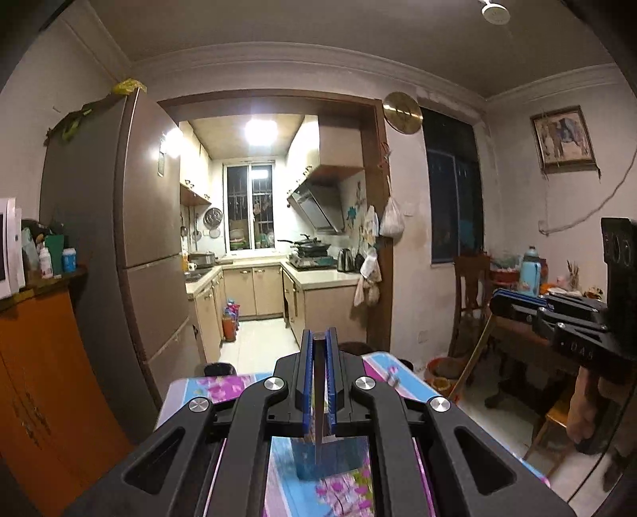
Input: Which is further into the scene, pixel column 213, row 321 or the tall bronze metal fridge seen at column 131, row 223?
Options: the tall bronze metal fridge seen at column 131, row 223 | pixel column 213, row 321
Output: pixel column 213, row 321
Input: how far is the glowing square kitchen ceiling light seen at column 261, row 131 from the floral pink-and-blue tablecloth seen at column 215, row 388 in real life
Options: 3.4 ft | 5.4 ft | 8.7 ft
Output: 8.7 ft
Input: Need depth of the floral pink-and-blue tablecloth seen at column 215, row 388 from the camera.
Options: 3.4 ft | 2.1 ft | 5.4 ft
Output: 2.1 ft
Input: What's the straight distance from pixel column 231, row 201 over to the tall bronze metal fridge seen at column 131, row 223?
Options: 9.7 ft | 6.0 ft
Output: 9.7 ft
